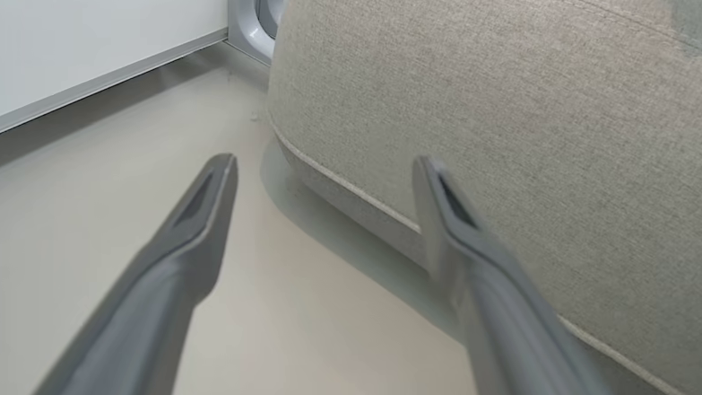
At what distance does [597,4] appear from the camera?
260mm

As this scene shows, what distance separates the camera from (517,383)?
0.069m

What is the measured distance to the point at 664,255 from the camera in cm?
28.5

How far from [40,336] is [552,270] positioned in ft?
1.367

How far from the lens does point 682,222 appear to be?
27.1cm

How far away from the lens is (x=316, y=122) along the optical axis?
0.379 metres

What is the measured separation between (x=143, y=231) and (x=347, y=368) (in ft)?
0.818

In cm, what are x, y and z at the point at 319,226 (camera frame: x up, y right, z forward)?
(-3.3, -3.6, 50.9)

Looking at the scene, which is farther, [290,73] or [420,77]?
[290,73]

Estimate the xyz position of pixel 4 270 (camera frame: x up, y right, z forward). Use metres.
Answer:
(-0.071, -0.326, 0.386)

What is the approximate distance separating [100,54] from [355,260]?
383 mm

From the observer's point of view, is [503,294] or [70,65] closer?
[503,294]

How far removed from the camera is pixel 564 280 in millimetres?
332

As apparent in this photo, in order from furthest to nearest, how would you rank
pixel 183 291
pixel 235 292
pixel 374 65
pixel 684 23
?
pixel 235 292 → pixel 374 65 → pixel 684 23 → pixel 183 291

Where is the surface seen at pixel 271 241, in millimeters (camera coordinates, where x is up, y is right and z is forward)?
(-48, -87, 481)

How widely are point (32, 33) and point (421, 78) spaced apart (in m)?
0.391

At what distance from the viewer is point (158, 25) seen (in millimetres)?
519

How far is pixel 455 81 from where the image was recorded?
0.967 ft

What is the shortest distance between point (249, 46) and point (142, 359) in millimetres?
615

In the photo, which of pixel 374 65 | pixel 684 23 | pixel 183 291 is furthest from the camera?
pixel 374 65

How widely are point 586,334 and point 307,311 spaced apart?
237 mm

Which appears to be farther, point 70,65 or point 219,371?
point 70,65

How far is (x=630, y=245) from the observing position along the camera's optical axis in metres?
0.292
